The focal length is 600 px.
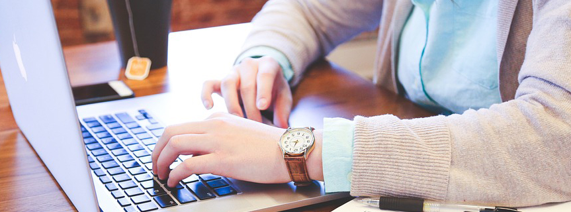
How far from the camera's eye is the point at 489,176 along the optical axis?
63 cm

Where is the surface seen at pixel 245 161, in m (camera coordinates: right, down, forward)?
(-0.05, 0.06, 0.67)

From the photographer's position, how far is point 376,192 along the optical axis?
639 mm

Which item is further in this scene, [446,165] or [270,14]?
[270,14]

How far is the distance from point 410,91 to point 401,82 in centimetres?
5

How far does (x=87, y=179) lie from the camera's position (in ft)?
1.82

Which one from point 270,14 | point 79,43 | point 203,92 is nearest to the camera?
point 203,92

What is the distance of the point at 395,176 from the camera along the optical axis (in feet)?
2.07

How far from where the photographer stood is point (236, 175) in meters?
0.67

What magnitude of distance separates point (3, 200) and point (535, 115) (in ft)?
1.98

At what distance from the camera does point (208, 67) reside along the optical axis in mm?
1152

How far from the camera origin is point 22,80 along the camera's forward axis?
28.5 inches

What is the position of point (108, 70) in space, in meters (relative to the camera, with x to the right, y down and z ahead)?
(-0.34, -0.07, 1.14)

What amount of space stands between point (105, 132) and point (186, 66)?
1.09ft

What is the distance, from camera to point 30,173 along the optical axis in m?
0.75

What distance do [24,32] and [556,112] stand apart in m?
0.56

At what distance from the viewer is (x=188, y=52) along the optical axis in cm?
125

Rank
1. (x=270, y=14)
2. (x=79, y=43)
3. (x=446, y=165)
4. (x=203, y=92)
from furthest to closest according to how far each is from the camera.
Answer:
(x=79, y=43)
(x=270, y=14)
(x=203, y=92)
(x=446, y=165)

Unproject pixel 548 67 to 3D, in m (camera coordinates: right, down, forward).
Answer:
(0.28, -0.04, 0.65)

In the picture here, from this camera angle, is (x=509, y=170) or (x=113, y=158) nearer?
(x=509, y=170)

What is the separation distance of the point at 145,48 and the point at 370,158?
63cm

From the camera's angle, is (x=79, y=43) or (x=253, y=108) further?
(x=79, y=43)

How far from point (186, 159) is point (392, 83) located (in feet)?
1.90
